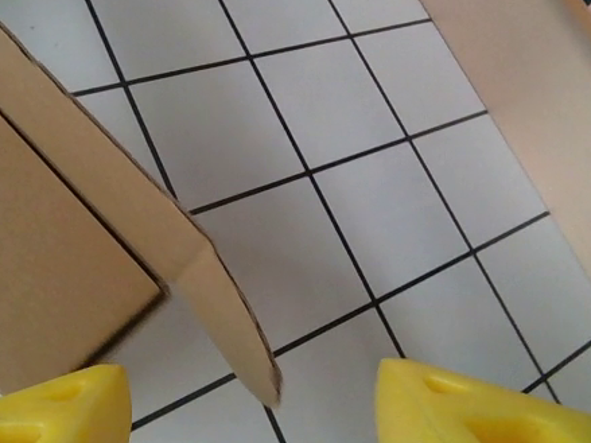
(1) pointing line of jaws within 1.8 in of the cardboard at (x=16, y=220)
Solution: no
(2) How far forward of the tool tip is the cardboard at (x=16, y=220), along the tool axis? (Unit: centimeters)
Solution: 6.6 cm
